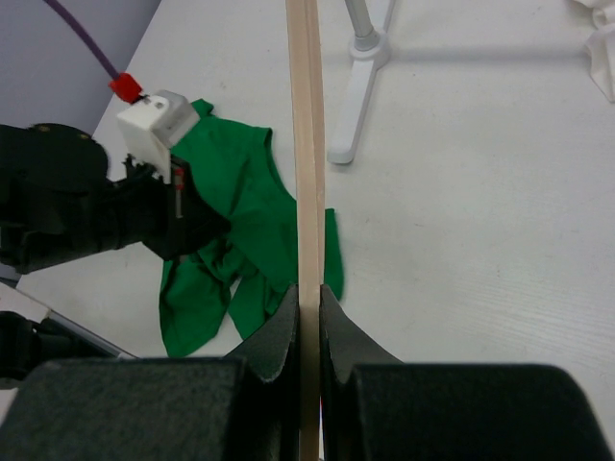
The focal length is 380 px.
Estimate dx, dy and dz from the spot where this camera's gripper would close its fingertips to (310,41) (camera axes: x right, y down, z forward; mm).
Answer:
(0, -86, -18)

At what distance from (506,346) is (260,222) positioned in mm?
310

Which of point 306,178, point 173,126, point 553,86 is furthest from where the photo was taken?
point 553,86

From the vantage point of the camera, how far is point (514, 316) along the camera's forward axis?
0.370 m

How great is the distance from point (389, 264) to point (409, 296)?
0.044 metres

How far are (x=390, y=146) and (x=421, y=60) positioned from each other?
13.7cm

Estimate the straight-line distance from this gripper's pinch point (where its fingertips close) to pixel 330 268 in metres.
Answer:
0.309

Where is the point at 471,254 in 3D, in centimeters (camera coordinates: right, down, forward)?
(16.8, 1.9, 40.6)

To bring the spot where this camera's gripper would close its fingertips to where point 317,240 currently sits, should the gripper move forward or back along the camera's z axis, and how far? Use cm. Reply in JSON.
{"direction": "back", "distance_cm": 2.7}

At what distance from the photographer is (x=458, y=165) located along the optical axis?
444mm

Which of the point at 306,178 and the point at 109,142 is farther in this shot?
the point at 109,142

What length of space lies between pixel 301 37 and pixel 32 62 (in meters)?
0.821

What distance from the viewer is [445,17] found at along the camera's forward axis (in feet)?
1.710

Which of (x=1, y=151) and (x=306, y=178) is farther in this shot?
(x=1, y=151)

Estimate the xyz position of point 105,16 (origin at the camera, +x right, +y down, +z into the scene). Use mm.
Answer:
(-449, -470, 798)

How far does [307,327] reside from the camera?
0.114 metres

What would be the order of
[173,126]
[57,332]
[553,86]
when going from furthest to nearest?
[57,332]
[553,86]
[173,126]

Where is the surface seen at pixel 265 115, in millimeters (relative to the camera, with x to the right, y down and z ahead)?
(-78, -191, 597)

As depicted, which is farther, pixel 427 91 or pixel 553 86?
pixel 427 91

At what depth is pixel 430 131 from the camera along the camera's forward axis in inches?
18.62

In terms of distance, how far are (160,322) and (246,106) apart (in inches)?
14.28

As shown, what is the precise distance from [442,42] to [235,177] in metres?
0.340

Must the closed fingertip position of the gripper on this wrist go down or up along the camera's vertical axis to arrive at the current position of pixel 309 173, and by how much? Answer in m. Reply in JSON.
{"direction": "up", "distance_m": 0.038}

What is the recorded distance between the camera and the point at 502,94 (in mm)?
451

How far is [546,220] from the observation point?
387 mm

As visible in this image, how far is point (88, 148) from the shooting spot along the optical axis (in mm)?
275

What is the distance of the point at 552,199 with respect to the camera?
391 millimetres
